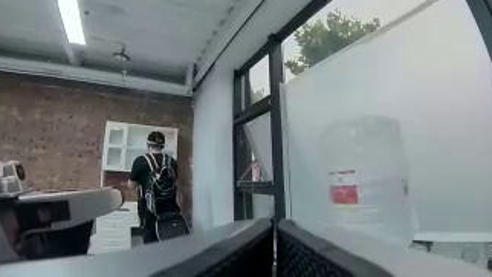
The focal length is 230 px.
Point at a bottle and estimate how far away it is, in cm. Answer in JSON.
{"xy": [370, 178], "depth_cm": 59.7}
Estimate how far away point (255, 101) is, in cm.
262.3
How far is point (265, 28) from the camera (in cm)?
219.1
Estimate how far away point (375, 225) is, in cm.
56.3
